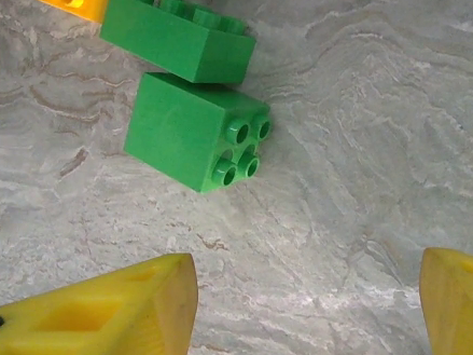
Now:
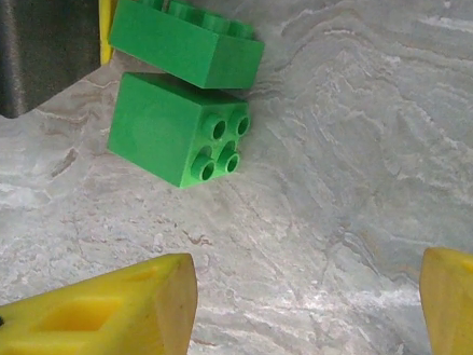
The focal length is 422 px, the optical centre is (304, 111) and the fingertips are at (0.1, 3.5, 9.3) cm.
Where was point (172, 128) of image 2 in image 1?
[192, 131]
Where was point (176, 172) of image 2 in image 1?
[196, 176]
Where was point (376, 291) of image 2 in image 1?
[399, 302]
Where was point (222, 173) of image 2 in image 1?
[242, 177]
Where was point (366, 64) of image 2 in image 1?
[394, 69]
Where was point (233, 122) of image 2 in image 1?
[255, 126]
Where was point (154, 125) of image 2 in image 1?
[173, 127]
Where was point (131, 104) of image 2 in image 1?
[150, 105]
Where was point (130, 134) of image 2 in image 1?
[148, 135]
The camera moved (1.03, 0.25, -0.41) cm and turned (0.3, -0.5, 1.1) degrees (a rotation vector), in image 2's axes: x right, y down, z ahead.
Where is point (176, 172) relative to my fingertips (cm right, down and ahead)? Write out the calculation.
In image 1: (196, 176)
Lens distortion: small
Without the rotation = (196, 176) rotated by (-0.3, 0.5, -1.1) degrees = (201, 180)
Shift in x = 201 − 176 = 25 px
Pixels from centre = 201 − 304 = -103 px
Depth = (focal length × move right − pixels from centre × move ahead) / shift = (422 × 1.03 − (-103) × (-0.41)) / 25 = (434.66 − 42.23) / 25 = 392.43 / 25 = 15.7 cm
Right of the camera = (x − centre x) × depth / focal length = (176 − 304) × 15.7 / 422 = -4.8 cm
Down from the camera = (y − centre y) × depth / focal length = (172 − 111) × 15.7 / 422 = 2.3 cm
Offset = (right, down, depth) − fingertips = (-4.8, 2.3, 15.7) − (0.1, 3.5, 9.3) = (-4.9, -1.2, 6.4) cm
If I closed now, would that point be between the fingertips? no
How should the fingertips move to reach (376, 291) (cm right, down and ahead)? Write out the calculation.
In image 1: (399, 302)
Lens distortion: small
Without the rotation = (399, 302) rotated by (-0.3, 0.5, -1.1) degrees = (407, 303)
Shift in x = 407 − 376 = 31 px
Pixels from centre = 407 − 304 = 103 px
Depth = (focal length × move right − pixels from centre × move ahead) / shift = (422 × 1.03 − 103 × (-0.41)) / 31 = (434.66 − (-42.23)) / 31 = 476.89 / 31 = 15.4 cm
Right of the camera = (x − centre x) × depth / focal length = (376 − 304) × 15.4 / 422 = 2.6 cm
Down from the camera = (y − centre y) × depth / focal length = (291 − 111) × 15.4 / 422 = 6.6 cm
Offset = (right, down, depth) − fingertips = (2.6, 6.6, 15.4) − (0.1, 3.5, 9.3) = (2.5, 3.1, 6.1) cm
If I closed now, would that point be between the fingertips? no
